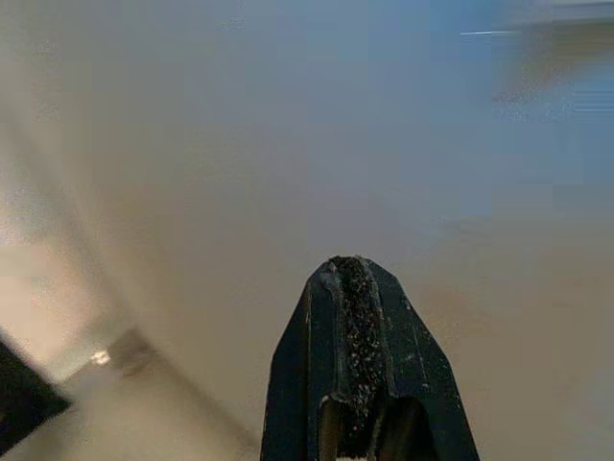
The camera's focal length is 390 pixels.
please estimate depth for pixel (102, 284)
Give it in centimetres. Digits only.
82.8
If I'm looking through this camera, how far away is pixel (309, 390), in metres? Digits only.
0.067
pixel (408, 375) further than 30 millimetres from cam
Yes
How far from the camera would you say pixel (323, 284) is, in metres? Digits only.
0.089
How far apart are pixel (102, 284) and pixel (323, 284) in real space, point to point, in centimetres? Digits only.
86.5
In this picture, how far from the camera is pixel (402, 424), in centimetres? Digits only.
6.9
